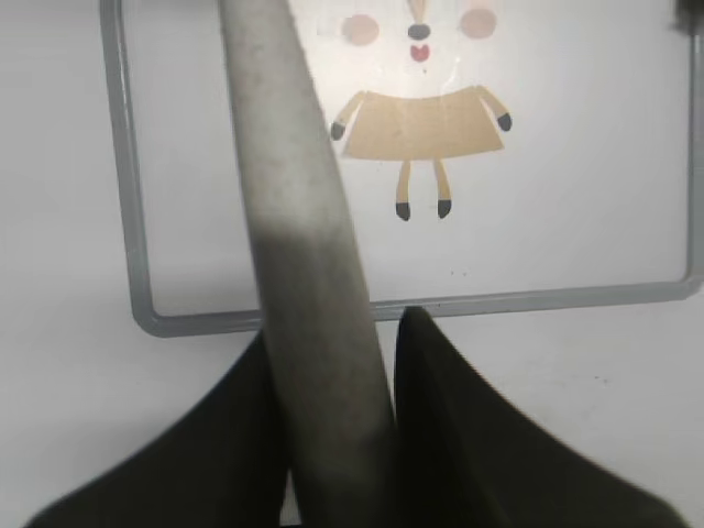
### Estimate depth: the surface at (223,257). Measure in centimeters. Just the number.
20.3

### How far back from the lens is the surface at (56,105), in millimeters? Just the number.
196

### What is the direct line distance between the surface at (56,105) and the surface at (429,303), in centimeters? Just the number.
15.5

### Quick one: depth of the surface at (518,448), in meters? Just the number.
0.070

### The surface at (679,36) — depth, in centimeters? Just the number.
19.4

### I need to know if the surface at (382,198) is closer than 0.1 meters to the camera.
no

